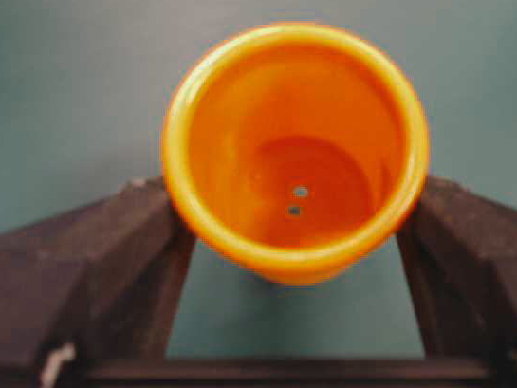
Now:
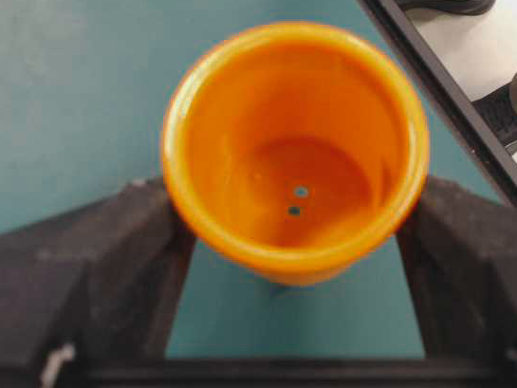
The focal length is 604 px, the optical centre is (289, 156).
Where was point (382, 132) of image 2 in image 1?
moved
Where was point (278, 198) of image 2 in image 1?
moved
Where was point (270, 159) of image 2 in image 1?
moved
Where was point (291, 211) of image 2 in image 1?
moved
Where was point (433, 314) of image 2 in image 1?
on the gripper
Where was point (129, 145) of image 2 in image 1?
hidden
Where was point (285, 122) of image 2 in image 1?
moved
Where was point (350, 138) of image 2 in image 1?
moved
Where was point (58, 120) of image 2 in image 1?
hidden
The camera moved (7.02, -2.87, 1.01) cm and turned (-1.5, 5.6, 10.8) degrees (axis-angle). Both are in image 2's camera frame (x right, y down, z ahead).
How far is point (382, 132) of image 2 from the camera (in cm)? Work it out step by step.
In image 1: it moved, so can't triangulate
Depth ≈ 14.1 cm
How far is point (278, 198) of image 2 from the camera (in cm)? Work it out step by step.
In image 1: it moved, so can't triangulate
Depth ≈ 16.8 cm
